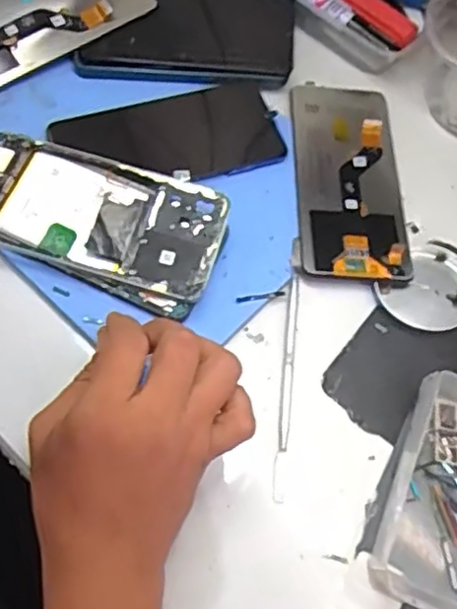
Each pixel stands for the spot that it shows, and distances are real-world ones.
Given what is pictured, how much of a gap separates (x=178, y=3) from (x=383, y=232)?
0.226 m

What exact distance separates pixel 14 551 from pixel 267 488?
28.6cm

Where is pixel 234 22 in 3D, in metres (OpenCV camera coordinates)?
(0.003, -0.205, 0.475)

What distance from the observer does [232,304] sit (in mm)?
408

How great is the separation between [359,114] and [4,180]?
10.32 inches

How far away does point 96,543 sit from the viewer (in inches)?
11.42

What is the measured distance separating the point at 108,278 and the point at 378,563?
8.65 inches

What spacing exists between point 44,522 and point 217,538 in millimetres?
100

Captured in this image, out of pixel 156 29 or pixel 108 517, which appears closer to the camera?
pixel 108 517

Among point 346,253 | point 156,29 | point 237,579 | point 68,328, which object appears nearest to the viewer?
point 237,579

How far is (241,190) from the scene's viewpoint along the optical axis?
1.446 ft

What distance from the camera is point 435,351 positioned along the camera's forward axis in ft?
1.383

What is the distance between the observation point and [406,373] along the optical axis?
412 mm

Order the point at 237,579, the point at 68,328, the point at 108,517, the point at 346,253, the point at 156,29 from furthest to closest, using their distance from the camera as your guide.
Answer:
the point at 156,29 → the point at 346,253 → the point at 68,328 → the point at 237,579 → the point at 108,517

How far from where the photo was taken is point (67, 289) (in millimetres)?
394

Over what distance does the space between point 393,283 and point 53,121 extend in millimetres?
255

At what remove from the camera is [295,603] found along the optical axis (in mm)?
349

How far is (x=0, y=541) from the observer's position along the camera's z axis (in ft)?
1.764

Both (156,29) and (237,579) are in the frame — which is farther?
(156,29)

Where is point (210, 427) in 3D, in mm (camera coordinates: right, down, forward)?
(-10, 60, 319)

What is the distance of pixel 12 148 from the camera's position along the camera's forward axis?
0.407m

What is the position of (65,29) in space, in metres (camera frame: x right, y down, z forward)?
(-0.120, -0.201, 0.466)

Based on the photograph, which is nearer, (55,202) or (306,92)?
(55,202)
